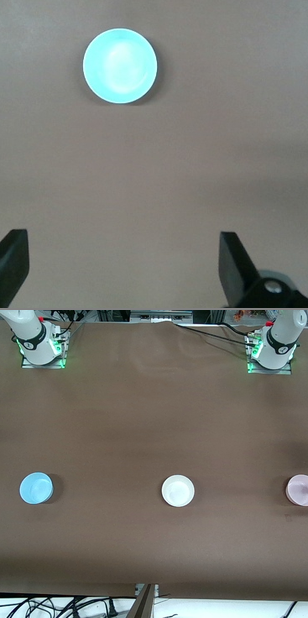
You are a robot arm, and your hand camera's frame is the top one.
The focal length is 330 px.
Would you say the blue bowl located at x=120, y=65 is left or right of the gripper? left
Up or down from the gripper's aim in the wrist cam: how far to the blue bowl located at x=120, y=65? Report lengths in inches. up by 4 inches
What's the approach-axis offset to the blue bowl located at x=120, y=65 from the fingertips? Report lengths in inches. roughly 16 inches
